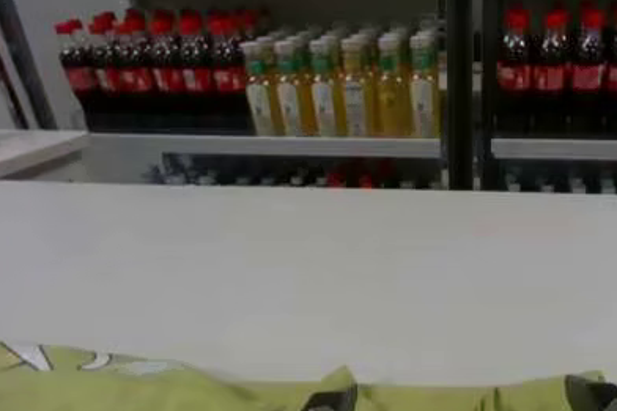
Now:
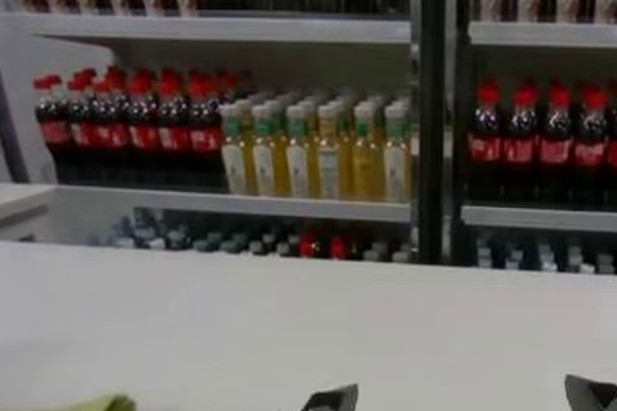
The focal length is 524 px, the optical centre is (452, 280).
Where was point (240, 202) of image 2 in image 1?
[266, 143]
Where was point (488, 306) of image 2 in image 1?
[529, 227]
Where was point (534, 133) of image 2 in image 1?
[565, 58]
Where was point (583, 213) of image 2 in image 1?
out of view
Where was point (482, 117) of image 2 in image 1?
[511, 43]
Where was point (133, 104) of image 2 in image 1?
[154, 46]
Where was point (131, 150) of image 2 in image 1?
[156, 94]
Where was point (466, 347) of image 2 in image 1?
[509, 265]
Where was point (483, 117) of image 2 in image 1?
[512, 43]
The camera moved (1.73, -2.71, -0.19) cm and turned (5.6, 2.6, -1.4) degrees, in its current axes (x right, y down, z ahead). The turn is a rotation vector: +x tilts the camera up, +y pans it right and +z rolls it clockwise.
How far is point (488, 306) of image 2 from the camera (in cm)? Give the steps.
Same point in image 1: (529, 227)
Lens distortion: small
With the camera's turn undone = (529, 227) rotated by (-5.6, -2.6, 1.4) degrees = (505, 280)
Shift in y = 280 - 306 = -26 px
Pixels from centre = 280 - 280 = 0 px
Depth = (focal length * move down - pixels from centre * move ahead) / shift = (524 * (-2.71) - 0 * (-0.19)) / (-26) = (-1420.04 - 0) / (-26) = -1420.04 / (-26) = 54.6 cm
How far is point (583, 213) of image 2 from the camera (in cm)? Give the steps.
Same point in image 1: out of view, so can't triangulate
Estimated depth: about 108.2 cm
